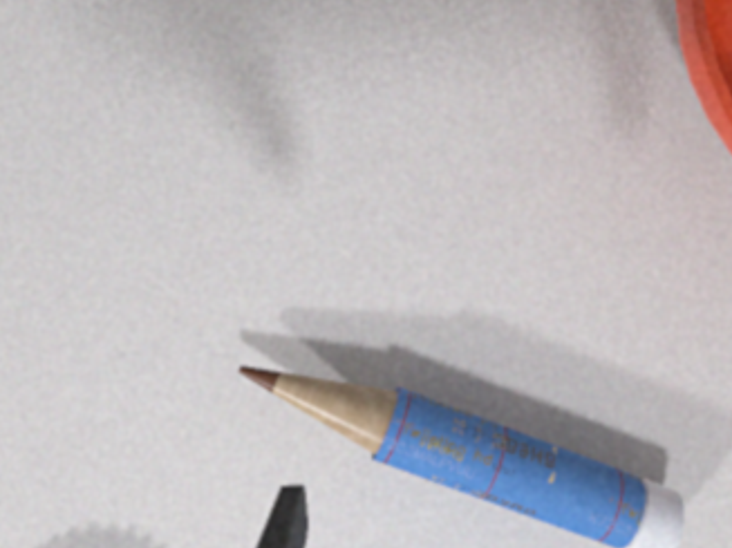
Which is closer to the gripper's fingertips, the marker or the point at (665, 372)? the marker
